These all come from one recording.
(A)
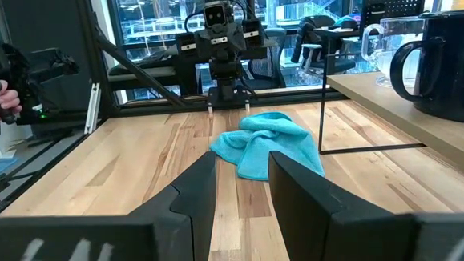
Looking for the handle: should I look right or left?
right
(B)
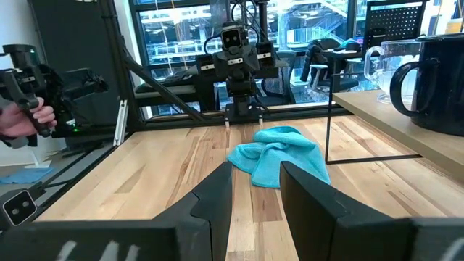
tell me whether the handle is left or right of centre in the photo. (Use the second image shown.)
right
